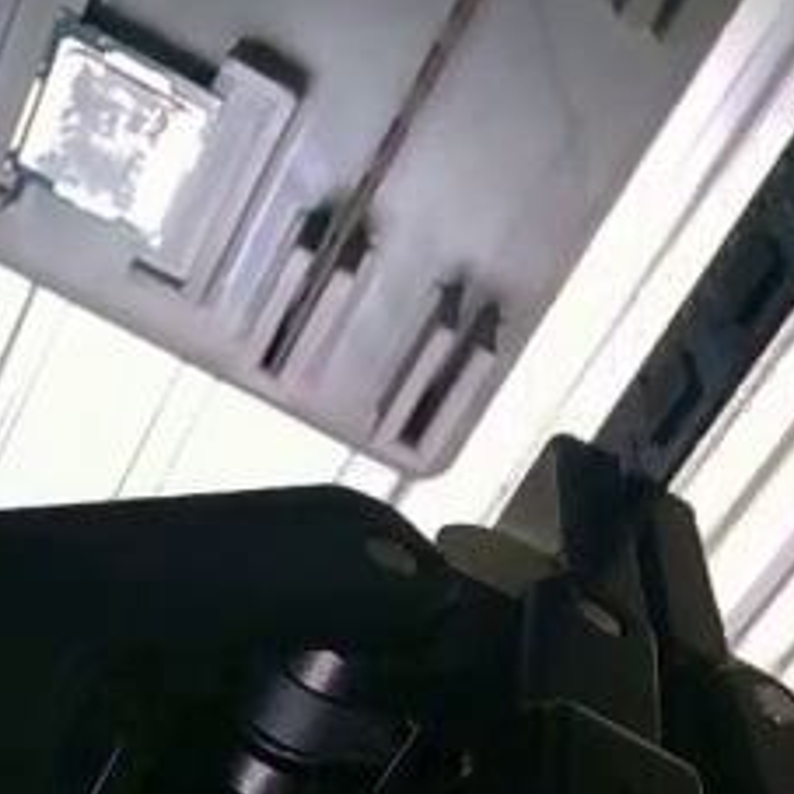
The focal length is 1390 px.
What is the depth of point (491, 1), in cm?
29.6
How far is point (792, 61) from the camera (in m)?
0.31
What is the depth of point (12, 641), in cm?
8.4
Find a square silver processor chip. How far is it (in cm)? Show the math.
Pixel: (117, 124)
Endpoints: (35, 95), (192, 173)
Size in pixels = √((192 - 35)² + (173 - 95)²) = 175 px
Actual size ≈ 3.6 cm
Depth = focal length × actual size / size in pixels = 1390 × 3.6 / 175 = 28.6 cm
